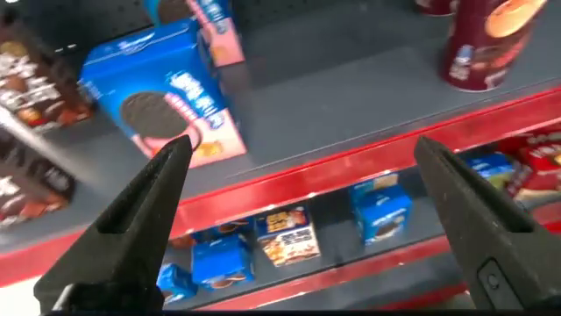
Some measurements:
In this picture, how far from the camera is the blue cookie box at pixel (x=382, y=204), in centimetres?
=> 55.1 centimetres
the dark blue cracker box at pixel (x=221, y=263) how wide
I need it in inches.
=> 4.9 inches
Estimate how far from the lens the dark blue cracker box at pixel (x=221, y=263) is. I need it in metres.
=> 0.589 metres
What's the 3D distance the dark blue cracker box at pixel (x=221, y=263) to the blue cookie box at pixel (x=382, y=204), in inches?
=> 13.6 inches
